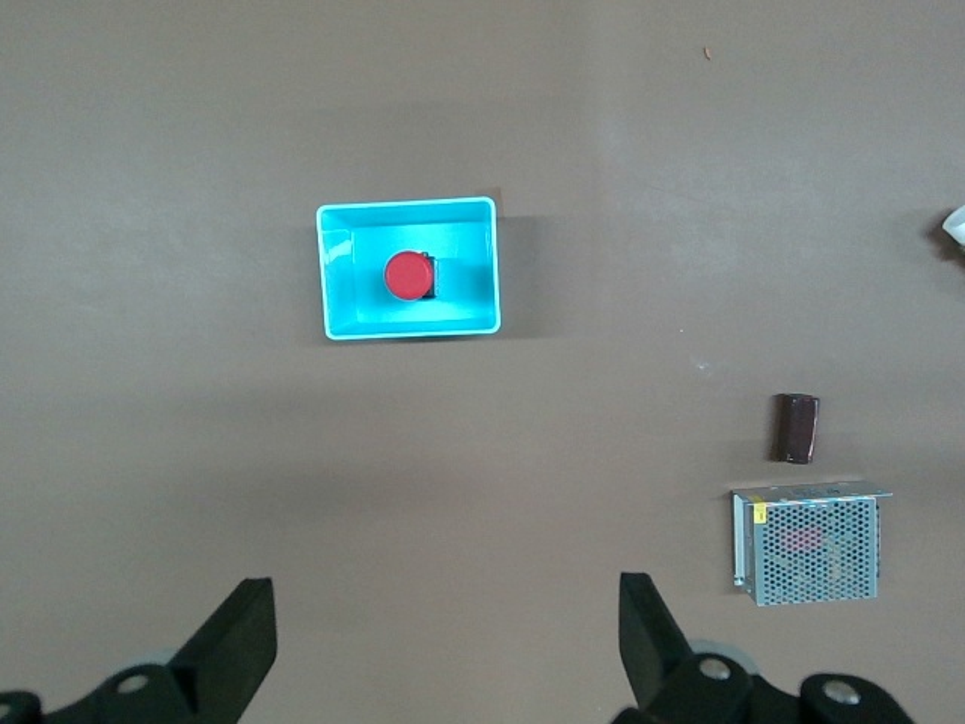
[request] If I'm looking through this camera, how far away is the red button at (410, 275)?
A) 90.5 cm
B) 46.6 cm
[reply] B
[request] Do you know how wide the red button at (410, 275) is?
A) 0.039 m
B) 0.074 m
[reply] A
